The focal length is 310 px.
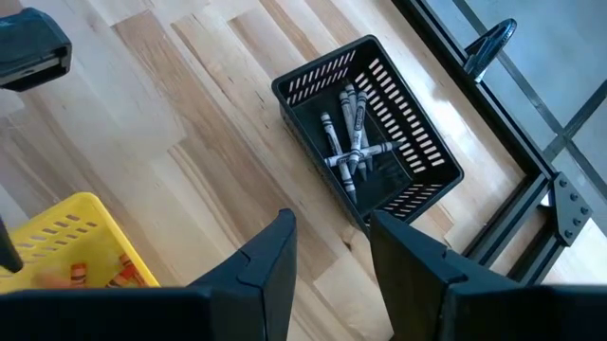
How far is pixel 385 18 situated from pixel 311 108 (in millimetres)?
152

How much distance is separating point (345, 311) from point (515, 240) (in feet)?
0.687

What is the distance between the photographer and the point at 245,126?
282 mm

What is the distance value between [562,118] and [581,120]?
14.8 centimetres

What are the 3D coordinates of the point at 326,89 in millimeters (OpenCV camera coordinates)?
(17, -80, 306)

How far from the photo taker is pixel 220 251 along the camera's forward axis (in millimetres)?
256

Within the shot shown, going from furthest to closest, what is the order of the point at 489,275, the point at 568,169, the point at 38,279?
the point at 568,169 > the point at 38,279 > the point at 489,275

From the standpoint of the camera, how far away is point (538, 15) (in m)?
1.829

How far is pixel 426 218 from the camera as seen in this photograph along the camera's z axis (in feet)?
1.041

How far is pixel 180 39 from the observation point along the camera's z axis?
281 millimetres

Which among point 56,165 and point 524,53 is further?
point 524,53

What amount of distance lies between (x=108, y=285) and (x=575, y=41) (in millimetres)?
2593

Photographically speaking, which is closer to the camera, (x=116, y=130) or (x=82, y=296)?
(x=82, y=296)

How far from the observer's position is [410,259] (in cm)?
7.4

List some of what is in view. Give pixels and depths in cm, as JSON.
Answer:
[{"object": "black tray", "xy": [432, 152], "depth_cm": 28.6}]

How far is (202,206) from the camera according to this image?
0.850ft

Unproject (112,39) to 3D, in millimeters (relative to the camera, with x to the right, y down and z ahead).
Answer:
(-171, -114, 264)

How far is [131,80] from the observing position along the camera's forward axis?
0.861ft
